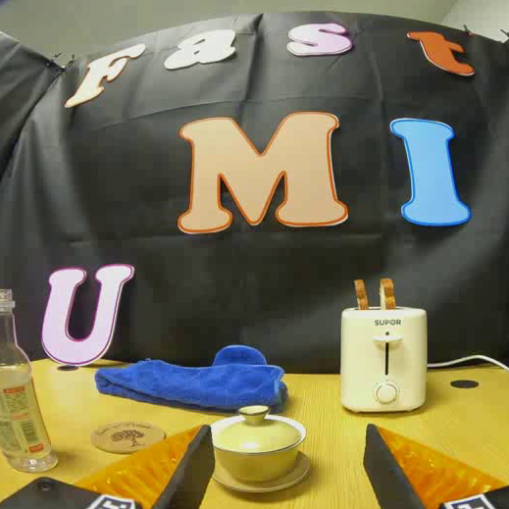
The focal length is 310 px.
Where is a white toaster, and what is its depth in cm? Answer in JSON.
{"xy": [384, 357], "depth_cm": 42.2}
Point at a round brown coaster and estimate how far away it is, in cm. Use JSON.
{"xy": [127, 437], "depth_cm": 31.0}
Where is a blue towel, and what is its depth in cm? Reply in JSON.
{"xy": [196, 382], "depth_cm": 50.1}
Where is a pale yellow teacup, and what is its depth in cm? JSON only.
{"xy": [259, 448], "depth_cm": 22.2}
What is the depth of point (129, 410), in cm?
41.8
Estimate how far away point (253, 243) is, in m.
0.670
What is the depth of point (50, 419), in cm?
32.4
